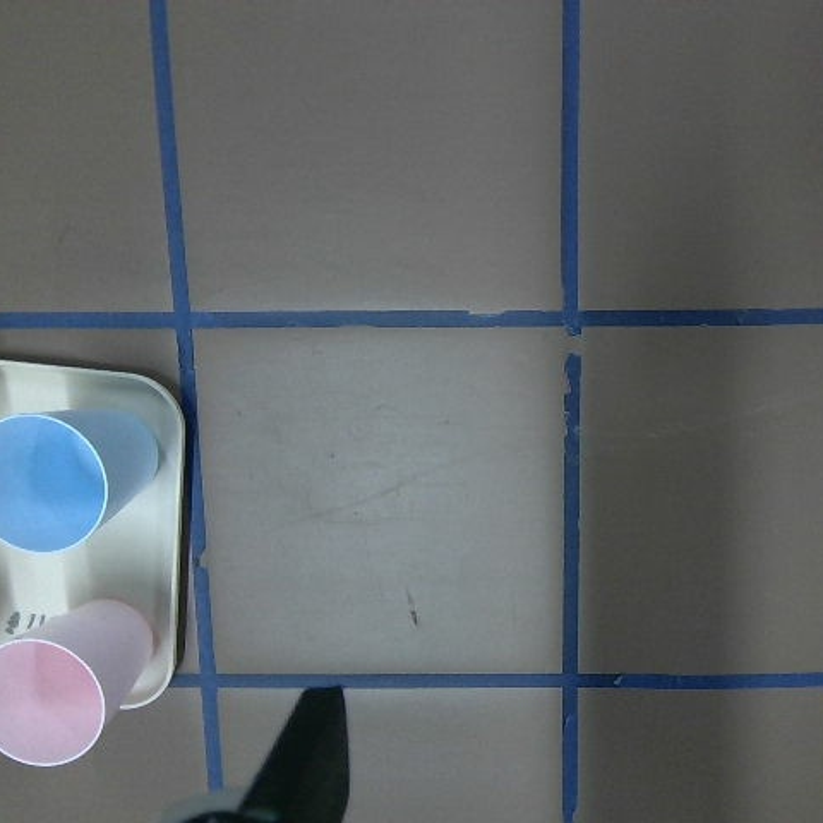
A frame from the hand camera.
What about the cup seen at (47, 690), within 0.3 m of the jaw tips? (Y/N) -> N
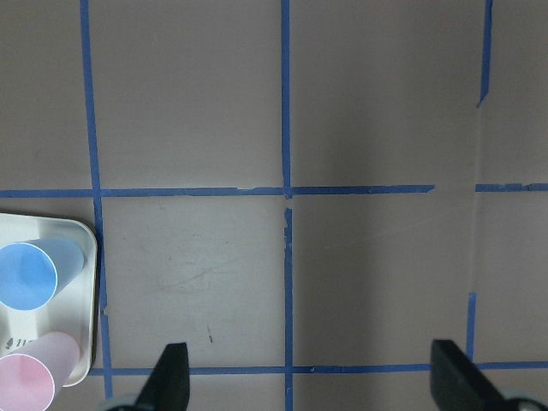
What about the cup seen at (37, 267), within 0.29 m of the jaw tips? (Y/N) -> N
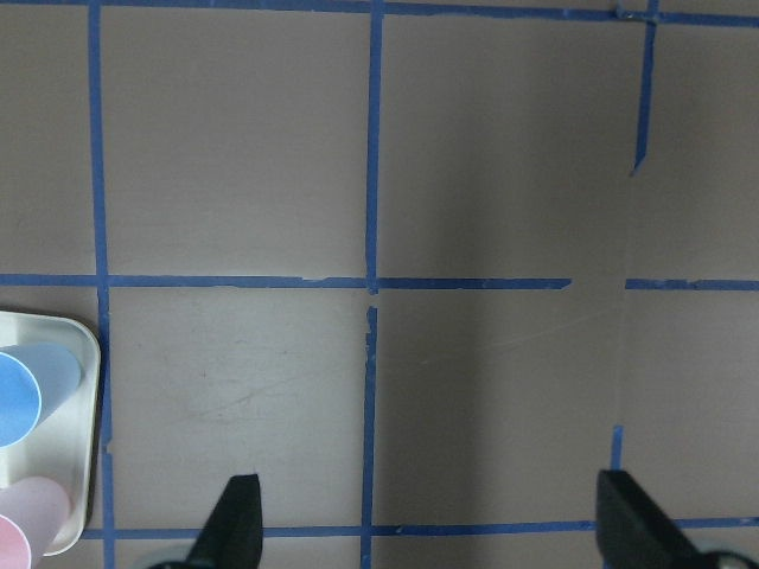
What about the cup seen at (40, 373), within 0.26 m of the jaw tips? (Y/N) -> N
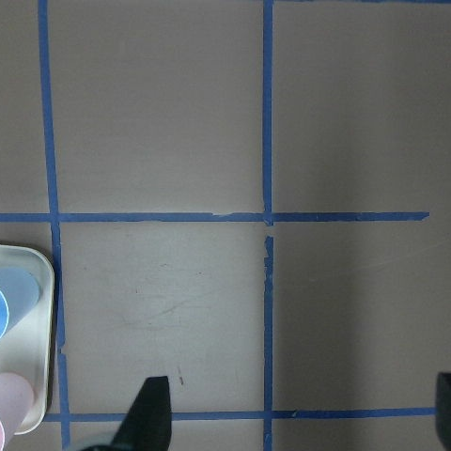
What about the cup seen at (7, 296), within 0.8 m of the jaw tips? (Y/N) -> Y
